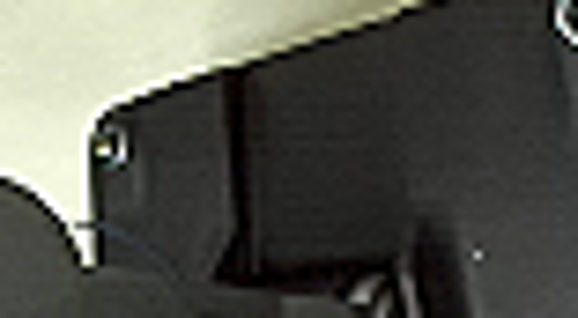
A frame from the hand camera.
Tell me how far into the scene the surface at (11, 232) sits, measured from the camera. 11.2 inches
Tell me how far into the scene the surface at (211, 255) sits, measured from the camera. 29.4 inches
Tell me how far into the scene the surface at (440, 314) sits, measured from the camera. 23.7 inches
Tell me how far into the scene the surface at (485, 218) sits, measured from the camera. 23.3 inches
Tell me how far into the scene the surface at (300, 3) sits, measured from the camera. 39.5 inches
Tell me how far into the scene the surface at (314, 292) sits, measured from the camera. 24.8 inches
